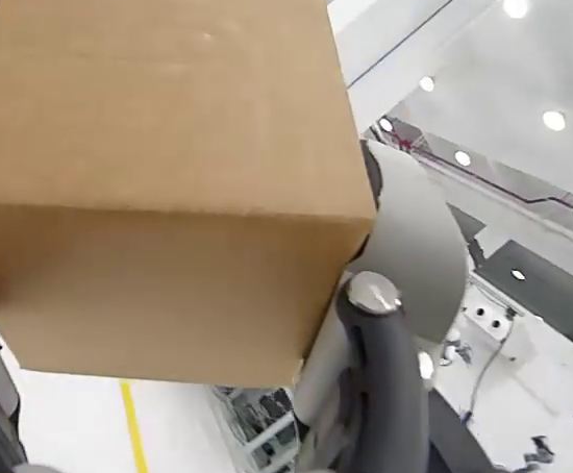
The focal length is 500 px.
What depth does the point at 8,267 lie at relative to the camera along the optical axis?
0.281 ft

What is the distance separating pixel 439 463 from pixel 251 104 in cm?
6.8

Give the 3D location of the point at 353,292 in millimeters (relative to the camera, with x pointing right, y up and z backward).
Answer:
(11, -10, -89)

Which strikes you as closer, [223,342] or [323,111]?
[323,111]

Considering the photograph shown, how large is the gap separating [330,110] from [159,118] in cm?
3.2

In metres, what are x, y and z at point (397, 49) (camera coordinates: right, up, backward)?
(0.836, 1.420, -3.881)

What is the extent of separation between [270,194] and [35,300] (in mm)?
53

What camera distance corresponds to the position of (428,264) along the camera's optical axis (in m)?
0.098

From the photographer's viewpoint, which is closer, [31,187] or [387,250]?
[31,187]

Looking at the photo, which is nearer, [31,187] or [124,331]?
[31,187]

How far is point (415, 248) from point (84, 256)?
0.198 ft

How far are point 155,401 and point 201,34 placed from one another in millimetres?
3473

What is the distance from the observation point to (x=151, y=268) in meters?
0.089

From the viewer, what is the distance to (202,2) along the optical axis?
108mm

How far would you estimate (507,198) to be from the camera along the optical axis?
6.349 metres

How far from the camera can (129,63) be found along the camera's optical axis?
9.3 centimetres

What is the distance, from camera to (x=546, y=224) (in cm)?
601.3

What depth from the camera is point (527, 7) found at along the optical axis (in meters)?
4.089

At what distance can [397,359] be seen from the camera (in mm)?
83

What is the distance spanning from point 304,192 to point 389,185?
0.029 meters

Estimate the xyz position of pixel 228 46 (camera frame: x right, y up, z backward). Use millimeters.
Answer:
(-12, 39, -100)
